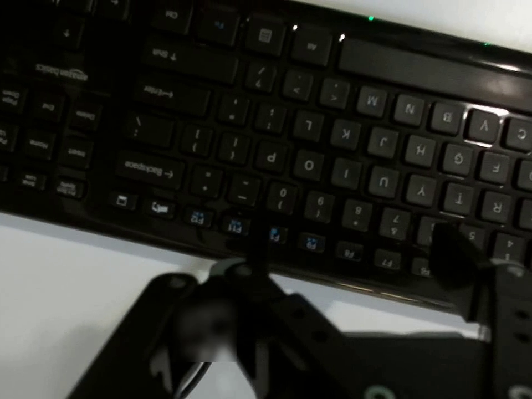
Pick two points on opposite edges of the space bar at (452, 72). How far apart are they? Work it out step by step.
Real size ≈ 1.7 cm
Endpoints: (447, 94), (455, 61)
Size in pixels = sqrt((455 - 447)^2 + (94 - 61)^2) = 34 px
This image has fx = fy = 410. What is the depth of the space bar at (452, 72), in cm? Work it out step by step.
Depth = focal length * real size / size in pixels = 410 * 1.7 / 34 = 20.5 cm
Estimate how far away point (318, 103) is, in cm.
20.2
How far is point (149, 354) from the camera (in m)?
0.09
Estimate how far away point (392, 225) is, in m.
0.20
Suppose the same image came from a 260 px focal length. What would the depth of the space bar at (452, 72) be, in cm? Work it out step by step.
Depth = focal length * real size / size in pixels = 260 * 1.7 / 34 = 13.0 cm
